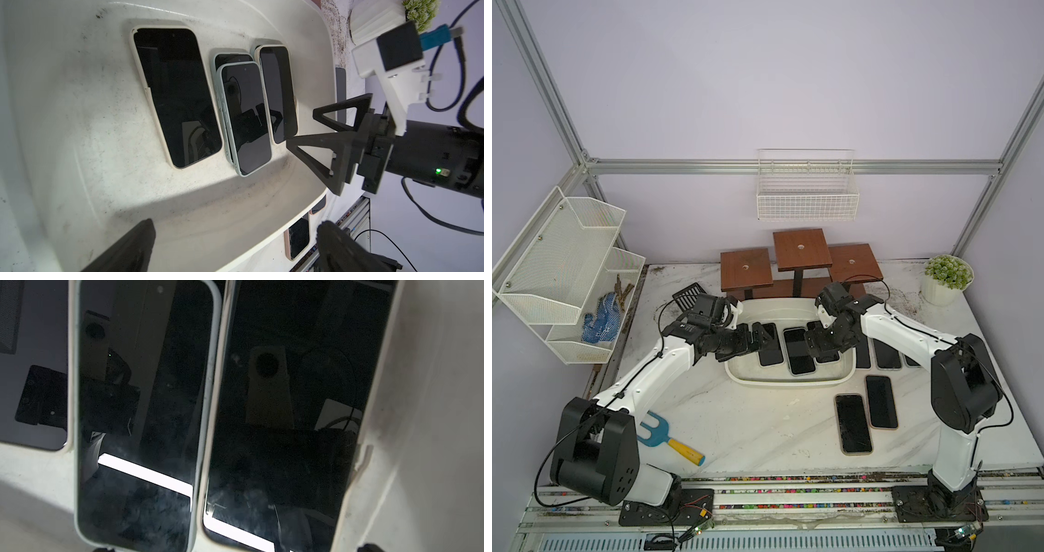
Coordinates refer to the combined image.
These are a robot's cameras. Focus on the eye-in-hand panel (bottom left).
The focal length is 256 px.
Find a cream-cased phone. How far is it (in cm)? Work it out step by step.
Position in the image: (299, 397)
Endpoints: (215, 383), (371, 407)
Size in pixels = √((371 − 215)² + (407 − 383)²) = 158 px
Real size ≈ 7.8 cm
Distance = focal length × real size ÷ size in pixels = 256 × 7.8 ÷ 158 = 12.6 cm
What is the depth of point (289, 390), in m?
0.129
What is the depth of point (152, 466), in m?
0.148
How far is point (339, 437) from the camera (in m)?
0.129
